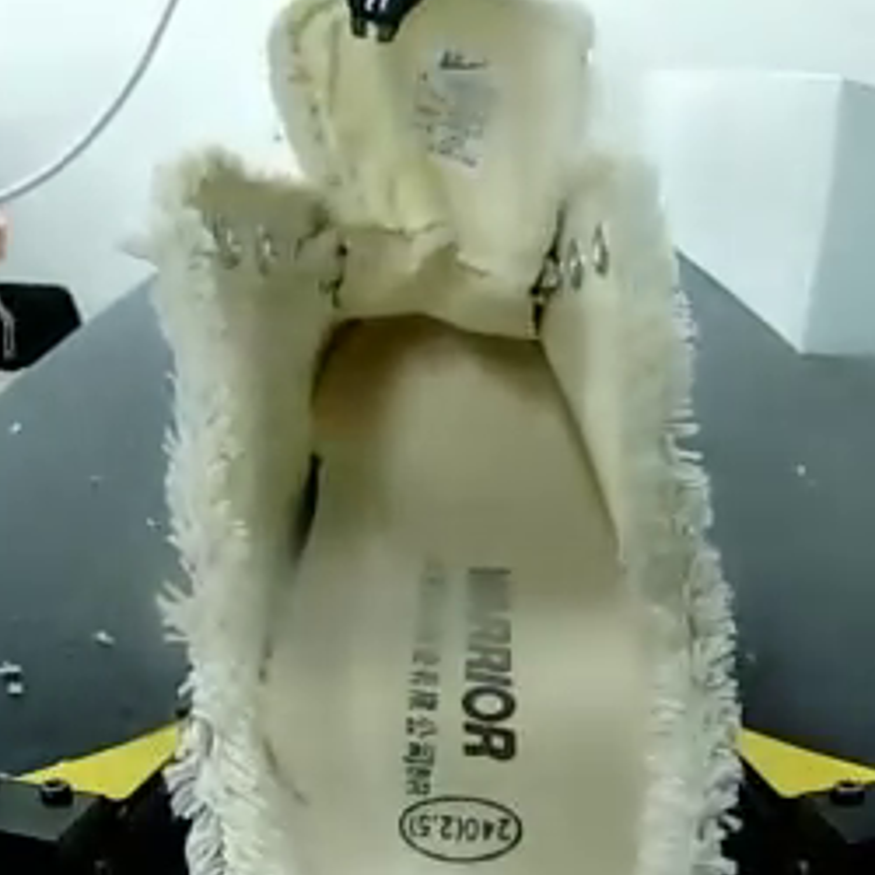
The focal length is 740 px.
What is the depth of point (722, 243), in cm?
44.3
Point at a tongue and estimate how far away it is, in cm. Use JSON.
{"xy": [428, 113], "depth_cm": 14.6}
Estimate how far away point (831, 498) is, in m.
0.22
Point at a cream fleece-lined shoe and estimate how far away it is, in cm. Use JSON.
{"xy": [460, 771], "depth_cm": 10.4}
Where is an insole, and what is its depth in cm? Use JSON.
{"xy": [460, 684], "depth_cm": 11.9}
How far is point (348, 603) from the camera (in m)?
0.13
